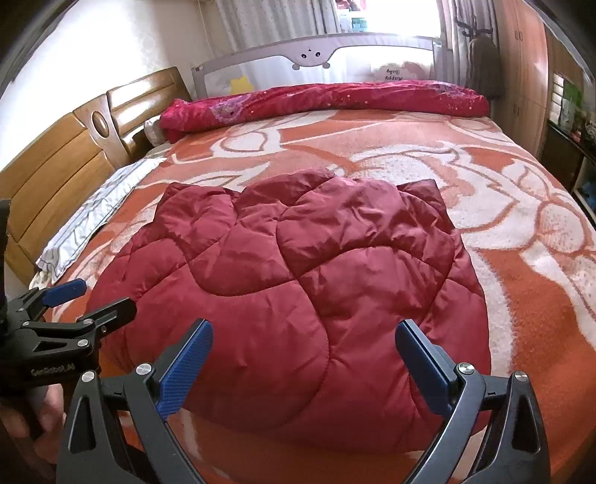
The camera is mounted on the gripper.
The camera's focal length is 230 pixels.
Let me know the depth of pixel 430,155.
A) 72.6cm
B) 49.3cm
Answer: B
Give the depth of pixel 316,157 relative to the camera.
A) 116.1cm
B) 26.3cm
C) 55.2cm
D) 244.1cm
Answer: C
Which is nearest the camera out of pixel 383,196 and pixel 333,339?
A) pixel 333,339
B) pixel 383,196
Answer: A
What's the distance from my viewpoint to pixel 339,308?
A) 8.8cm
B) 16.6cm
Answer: B
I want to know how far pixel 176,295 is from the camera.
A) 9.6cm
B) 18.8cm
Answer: B
